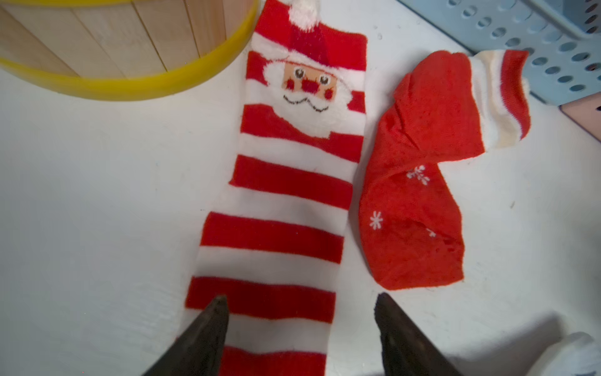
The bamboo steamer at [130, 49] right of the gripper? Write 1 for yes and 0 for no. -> 0
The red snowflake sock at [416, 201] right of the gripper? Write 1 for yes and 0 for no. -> 1
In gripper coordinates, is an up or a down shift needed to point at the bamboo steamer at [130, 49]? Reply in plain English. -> In the tool frame, pointing straight at the bamboo steamer at [130, 49] requires the gripper to move up.
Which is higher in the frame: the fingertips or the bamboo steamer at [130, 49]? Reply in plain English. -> In the frame, the bamboo steamer at [130, 49] appears higher than the fingertips.
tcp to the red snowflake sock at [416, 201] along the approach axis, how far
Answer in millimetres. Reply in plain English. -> Only counting the approach direction, the red snowflake sock at [416, 201] is forward of the fingertip plane by 55 millimetres.
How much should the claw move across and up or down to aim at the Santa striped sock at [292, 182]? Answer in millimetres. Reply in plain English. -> The planar move that aligns the end effector with the Santa striped sock at [292, 182] is 4 millimetres left and 34 millimetres up.
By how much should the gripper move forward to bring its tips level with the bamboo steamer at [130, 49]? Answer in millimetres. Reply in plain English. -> The forward offset of the bamboo steamer at [130, 49] from the gripper's fingertips along the tool axis is 39 millimetres.
